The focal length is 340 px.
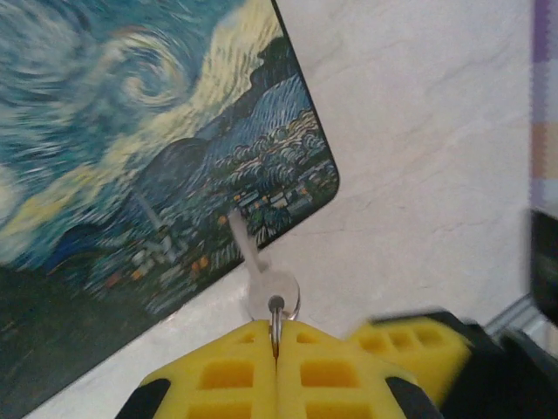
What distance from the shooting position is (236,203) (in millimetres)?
177

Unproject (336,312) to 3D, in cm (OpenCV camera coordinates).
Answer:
(6.3, 10.2, 34.3)

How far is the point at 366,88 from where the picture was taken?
31.5cm

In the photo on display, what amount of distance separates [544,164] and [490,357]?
53.7 centimetres

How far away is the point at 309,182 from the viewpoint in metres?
0.197

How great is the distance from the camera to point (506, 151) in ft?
1.474

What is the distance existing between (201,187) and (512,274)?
53.7cm

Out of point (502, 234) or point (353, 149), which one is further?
point (502, 234)

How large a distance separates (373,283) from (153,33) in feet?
1.013

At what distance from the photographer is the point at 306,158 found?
7.60 inches

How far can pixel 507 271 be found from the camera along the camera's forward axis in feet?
1.653

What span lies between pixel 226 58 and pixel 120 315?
0.425ft

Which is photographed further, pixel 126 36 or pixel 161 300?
pixel 161 300

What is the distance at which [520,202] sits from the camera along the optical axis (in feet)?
1.606

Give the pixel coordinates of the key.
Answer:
[260,272]

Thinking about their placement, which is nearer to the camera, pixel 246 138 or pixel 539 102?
pixel 246 138

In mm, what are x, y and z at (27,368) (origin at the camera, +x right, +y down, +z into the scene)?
(-103, 66, 141)

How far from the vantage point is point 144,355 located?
0.829 feet
